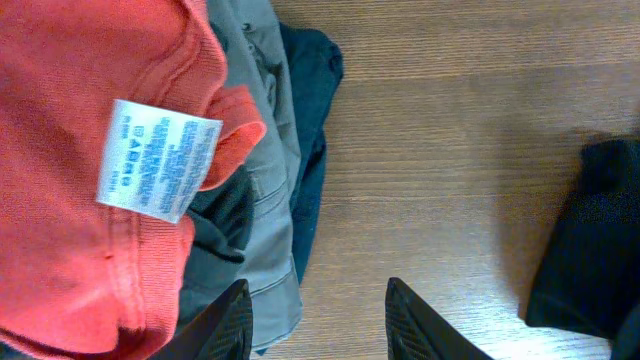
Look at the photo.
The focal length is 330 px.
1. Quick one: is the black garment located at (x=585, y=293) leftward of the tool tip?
no
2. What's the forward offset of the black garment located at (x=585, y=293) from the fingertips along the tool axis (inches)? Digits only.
5.1
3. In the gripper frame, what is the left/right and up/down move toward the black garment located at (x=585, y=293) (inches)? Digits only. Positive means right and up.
(8.8, -5.2)
